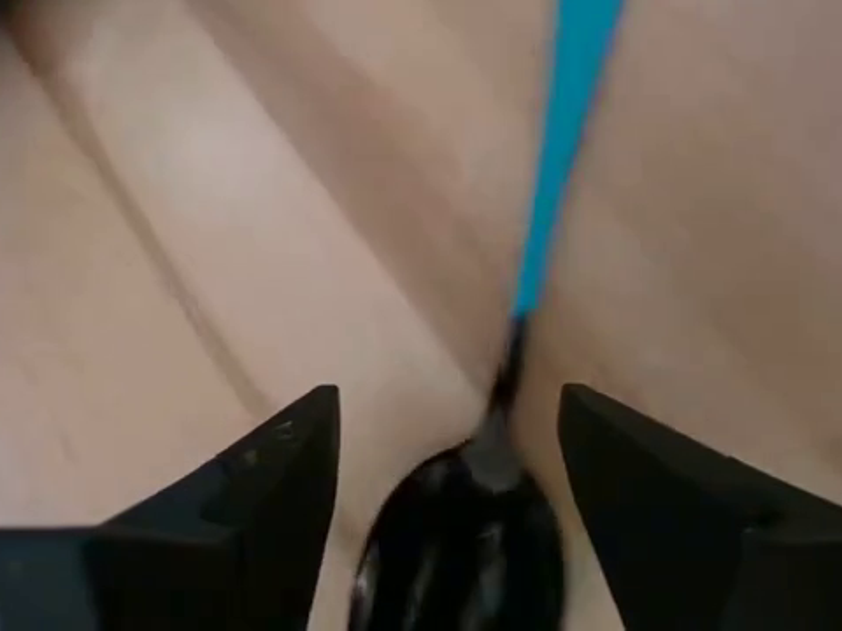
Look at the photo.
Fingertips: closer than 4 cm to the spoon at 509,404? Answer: yes
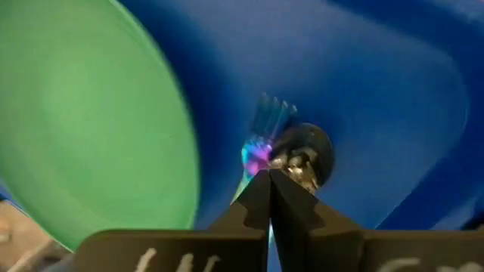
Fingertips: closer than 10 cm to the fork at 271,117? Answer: yes
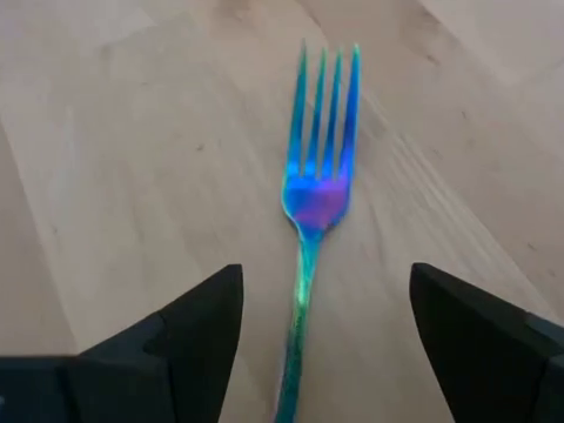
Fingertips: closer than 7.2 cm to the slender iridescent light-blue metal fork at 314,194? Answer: yes
